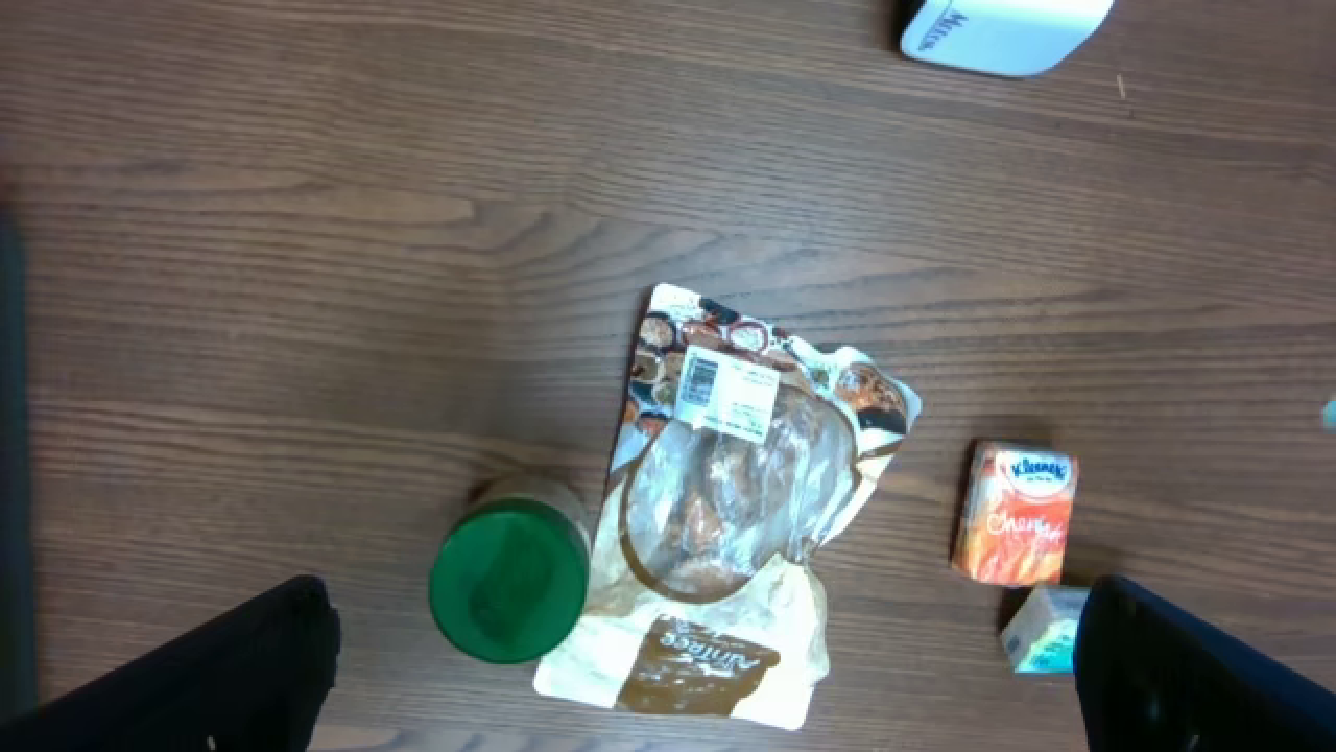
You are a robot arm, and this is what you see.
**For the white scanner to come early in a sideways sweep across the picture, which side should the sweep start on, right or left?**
right

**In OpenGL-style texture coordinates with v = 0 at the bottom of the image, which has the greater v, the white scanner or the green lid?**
the white scanner

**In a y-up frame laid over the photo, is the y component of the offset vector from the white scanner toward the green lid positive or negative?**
negative

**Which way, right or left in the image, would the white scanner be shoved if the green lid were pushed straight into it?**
right

